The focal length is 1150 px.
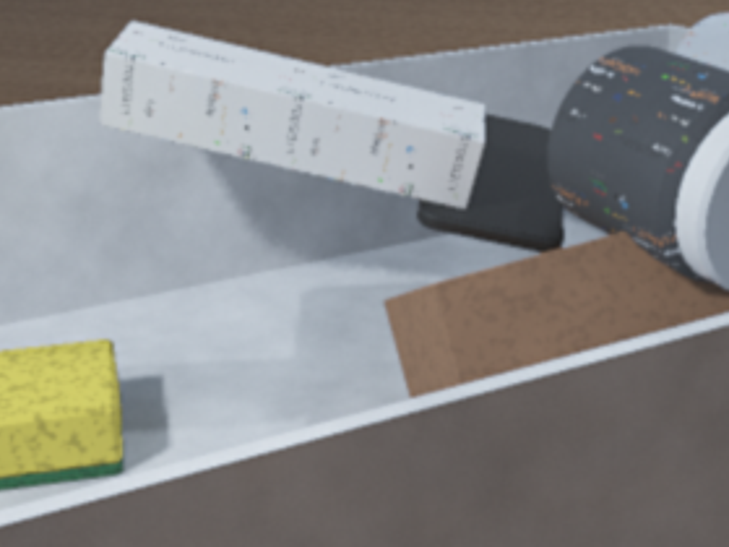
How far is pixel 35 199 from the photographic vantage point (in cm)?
62.1

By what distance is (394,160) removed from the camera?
547 millimetres

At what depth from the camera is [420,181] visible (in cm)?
55.1

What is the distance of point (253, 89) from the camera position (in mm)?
536

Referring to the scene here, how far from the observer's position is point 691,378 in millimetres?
321

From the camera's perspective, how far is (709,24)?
2.033 ft

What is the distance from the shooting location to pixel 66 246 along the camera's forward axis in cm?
63.7

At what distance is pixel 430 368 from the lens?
0.478 meters

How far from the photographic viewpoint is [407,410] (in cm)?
27.9
